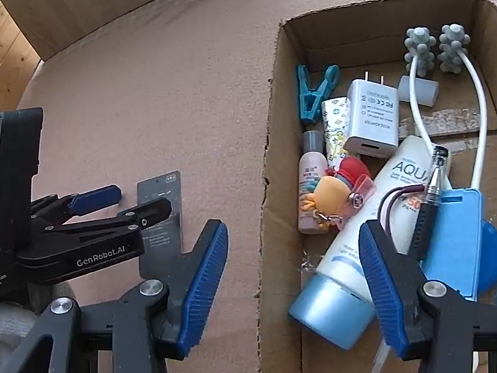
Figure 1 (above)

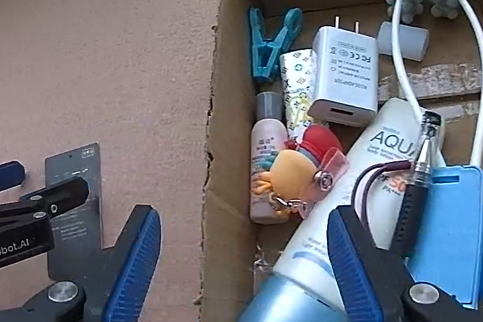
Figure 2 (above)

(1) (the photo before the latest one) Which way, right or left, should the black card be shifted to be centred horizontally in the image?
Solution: right
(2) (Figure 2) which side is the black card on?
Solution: left
